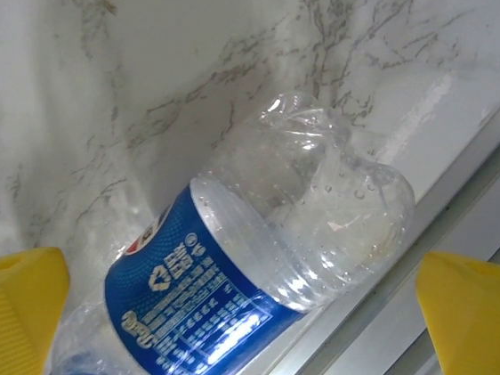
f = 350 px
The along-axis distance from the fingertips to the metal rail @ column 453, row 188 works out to 0.05 meters.
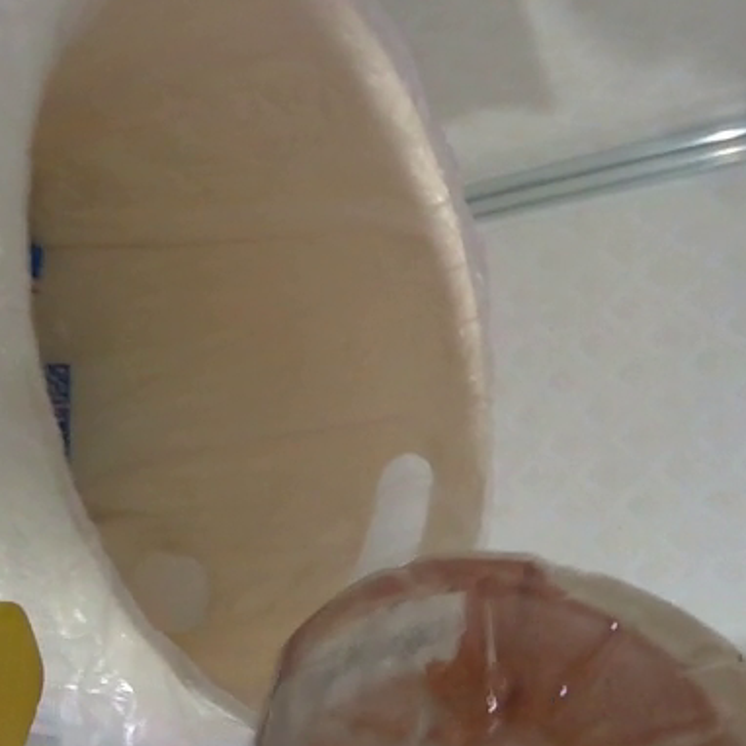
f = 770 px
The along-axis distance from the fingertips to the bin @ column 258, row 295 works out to 0.32 meters.
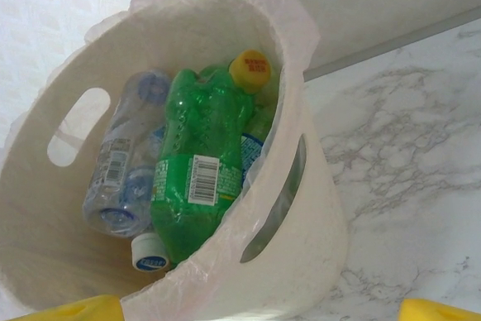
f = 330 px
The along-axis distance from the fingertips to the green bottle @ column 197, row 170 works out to 0.12 meters.
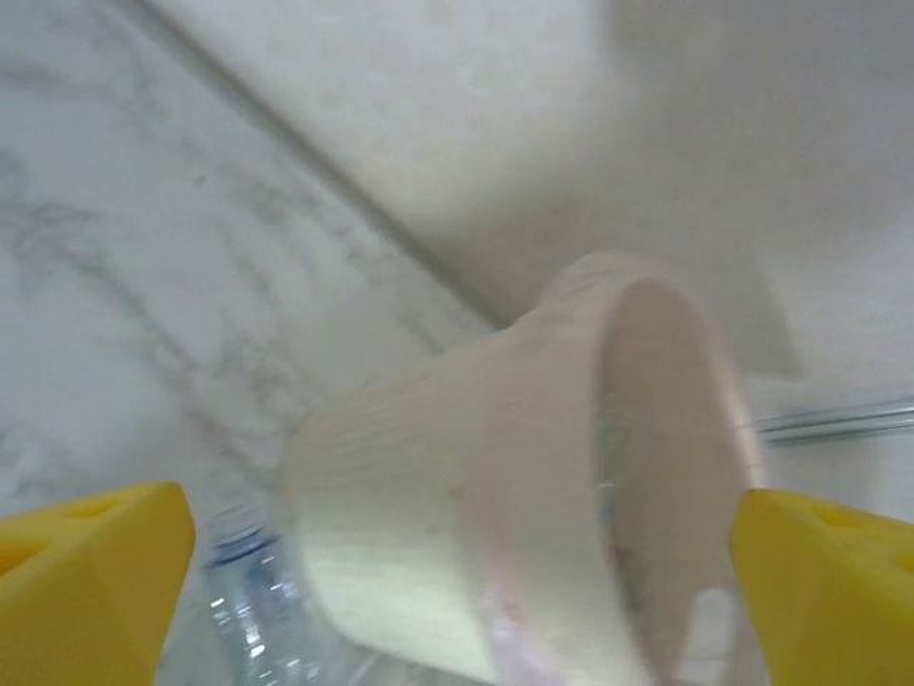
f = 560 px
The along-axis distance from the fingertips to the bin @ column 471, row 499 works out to 0.14 meters.
